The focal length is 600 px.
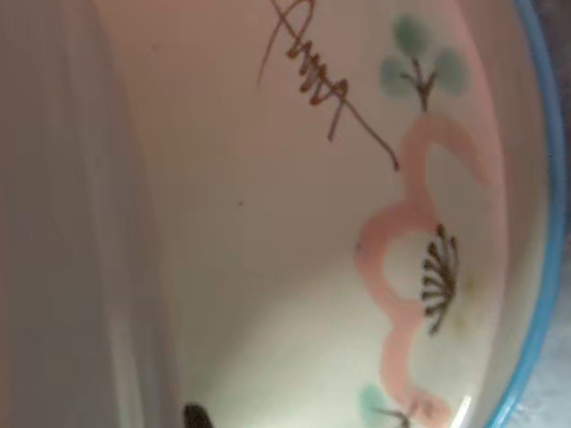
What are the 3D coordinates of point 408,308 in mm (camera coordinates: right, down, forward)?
(22, 17, 139)

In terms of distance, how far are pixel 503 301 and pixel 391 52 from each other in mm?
47

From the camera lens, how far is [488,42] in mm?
117

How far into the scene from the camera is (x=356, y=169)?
0.139 meters

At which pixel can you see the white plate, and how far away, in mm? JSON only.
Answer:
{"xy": [293, 139], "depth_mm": 146}

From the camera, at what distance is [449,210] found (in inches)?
5.04

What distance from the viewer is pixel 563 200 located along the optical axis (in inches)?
5.62

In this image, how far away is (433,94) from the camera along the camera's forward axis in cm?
12.4

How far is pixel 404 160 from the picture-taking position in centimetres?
13.2

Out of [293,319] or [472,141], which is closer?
[472,141]

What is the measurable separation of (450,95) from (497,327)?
0.040 meters

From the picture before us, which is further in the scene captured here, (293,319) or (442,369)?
(293,319)

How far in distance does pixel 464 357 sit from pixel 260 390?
0.176 ft

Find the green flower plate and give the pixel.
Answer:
(52,233)

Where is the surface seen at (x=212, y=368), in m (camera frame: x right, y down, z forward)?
(-0.021, 0.037, 0.167)

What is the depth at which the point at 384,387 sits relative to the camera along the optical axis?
14.5 cm

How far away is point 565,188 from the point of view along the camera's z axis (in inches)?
5.60
